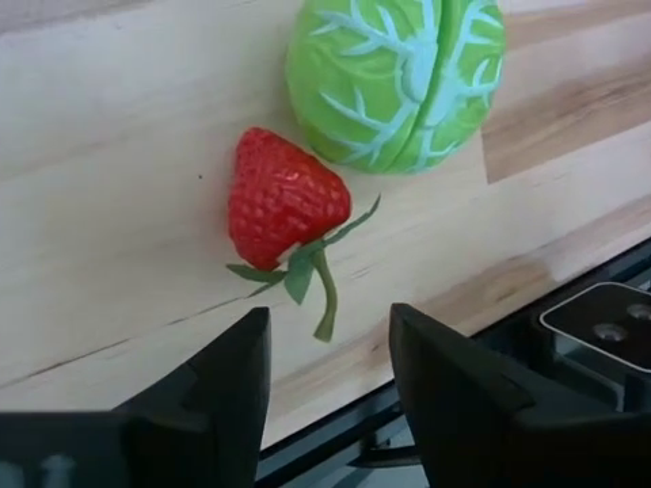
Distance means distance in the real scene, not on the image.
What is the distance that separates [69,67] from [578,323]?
0.180 meters

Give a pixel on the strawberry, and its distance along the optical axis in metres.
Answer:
[275, 197], 0.099 metres

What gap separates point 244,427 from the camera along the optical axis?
0.240ft

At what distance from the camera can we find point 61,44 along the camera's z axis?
9.4cm

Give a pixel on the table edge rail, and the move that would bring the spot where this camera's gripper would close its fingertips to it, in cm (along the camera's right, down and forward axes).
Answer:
(605, 273), offset (12.5, -0.7, 9.8)

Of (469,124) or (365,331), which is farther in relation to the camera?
(365,331)

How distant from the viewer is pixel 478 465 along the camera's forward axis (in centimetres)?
6.8

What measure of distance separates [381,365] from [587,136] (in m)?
0.125

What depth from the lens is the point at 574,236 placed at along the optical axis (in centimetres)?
19.4

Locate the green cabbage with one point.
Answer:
(396, 82)

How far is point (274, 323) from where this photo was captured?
0.434 feet

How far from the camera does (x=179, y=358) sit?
0.120m

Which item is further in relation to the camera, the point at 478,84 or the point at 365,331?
the point at 365,331

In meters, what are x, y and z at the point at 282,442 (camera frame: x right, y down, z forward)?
(-0.014, 0.065, 0.142)

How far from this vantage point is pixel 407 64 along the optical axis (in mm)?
93

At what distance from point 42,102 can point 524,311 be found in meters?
0.179

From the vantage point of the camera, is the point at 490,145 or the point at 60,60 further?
the point at 490,145

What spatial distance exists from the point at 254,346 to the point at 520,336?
0.131m

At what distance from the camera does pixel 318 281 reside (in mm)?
137

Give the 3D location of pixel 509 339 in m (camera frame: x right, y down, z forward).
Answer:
(0.071, 0.037, 0.176)
